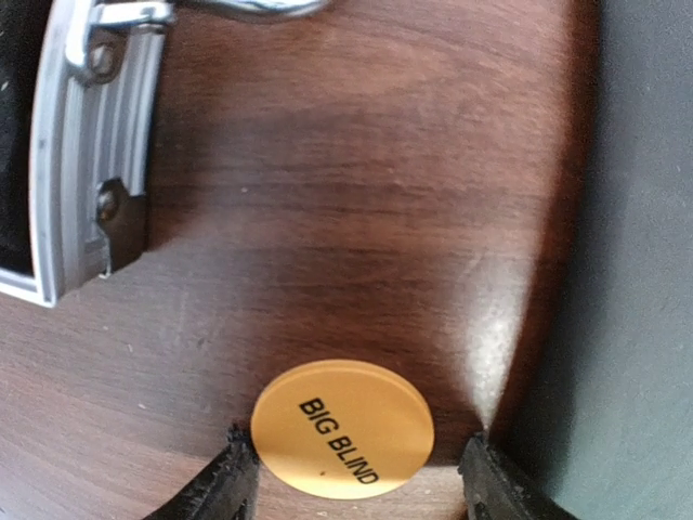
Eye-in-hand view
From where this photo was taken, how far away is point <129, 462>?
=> It's roughly 99 millimeters from the lens.
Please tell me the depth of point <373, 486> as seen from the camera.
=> It's roughly 89 millimeters from the lens.
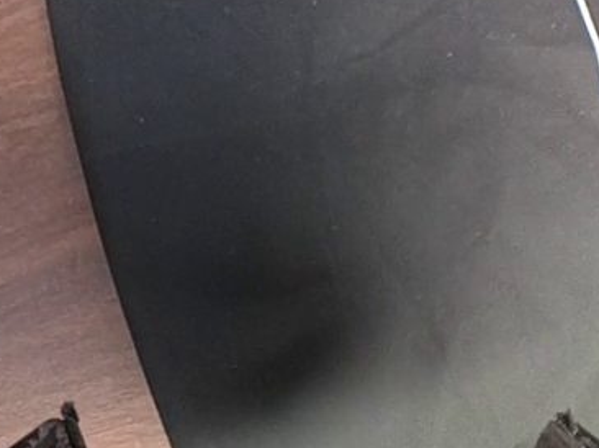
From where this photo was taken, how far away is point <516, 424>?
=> It's roughly 151 millimeters from the lens.
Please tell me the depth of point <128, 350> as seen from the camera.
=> It's roughly 154 millimeters from the lens.
